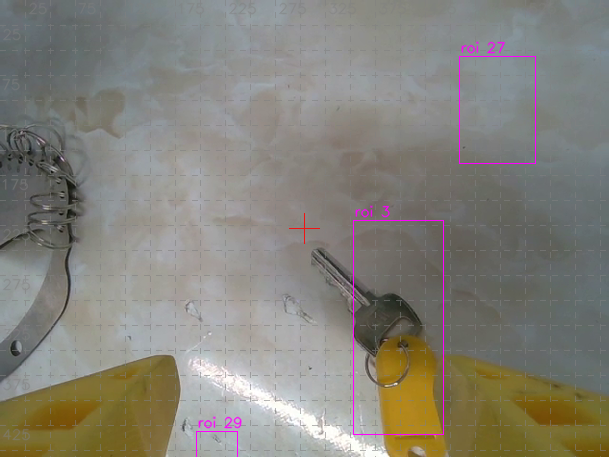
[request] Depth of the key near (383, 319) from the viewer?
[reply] 14.5 centimetres.
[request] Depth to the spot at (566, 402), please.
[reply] 6.9 centimetres.
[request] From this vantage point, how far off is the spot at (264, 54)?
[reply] 17.8 centimetres.
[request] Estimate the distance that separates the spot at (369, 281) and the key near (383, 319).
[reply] 1.6 centimetres.
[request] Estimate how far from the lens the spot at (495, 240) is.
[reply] 13.6 centimetres.
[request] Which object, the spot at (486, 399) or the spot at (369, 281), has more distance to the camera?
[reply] The spot at (369, 281).
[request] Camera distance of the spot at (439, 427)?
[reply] 13.3 centimetres.
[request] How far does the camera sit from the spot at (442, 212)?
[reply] 14.3 centimetres.
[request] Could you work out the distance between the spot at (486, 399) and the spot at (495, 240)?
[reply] 8.1 centimetres.
